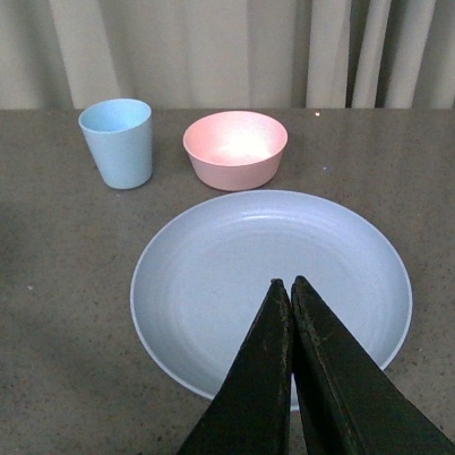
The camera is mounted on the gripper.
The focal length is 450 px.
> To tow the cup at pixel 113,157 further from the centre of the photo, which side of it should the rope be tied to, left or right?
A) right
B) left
B
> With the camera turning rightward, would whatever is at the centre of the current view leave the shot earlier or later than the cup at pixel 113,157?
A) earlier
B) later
B
